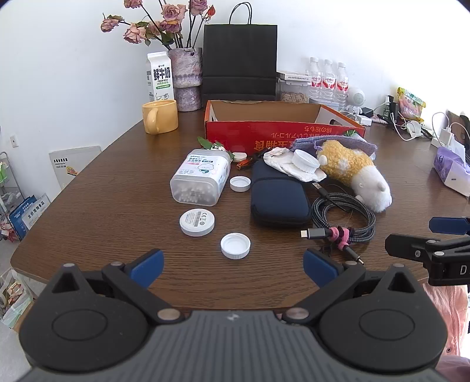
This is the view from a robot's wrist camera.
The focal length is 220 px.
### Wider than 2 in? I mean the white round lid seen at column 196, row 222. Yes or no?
No

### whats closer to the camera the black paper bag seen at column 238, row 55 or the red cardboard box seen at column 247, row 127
It's the red cardboard box.

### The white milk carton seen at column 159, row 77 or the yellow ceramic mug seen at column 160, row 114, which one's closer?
It looks like the yellow ceramic mug is nearer.

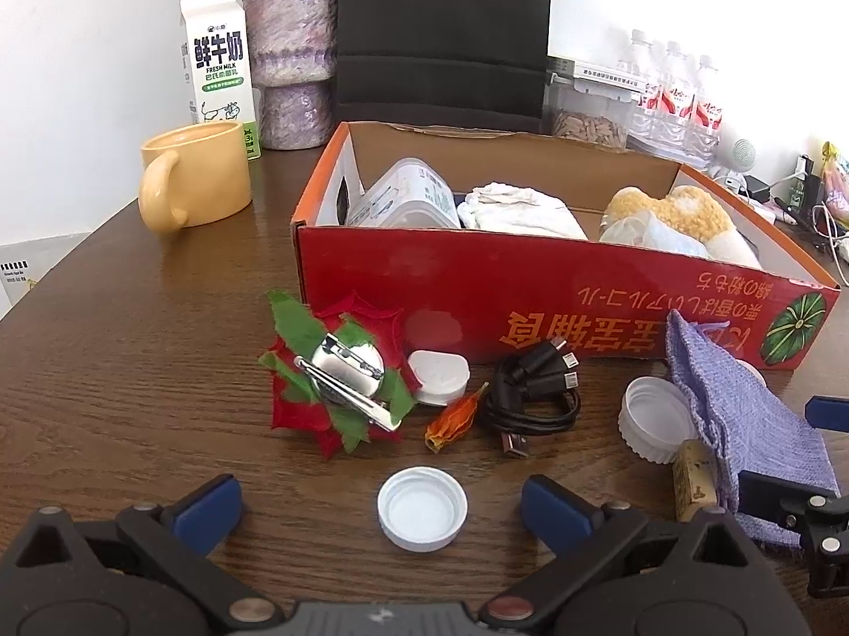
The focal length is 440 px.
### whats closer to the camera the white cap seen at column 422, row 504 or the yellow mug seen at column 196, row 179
It's the white cap.

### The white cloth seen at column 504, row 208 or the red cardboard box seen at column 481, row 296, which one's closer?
It looks like the red cardboard box is nearer.

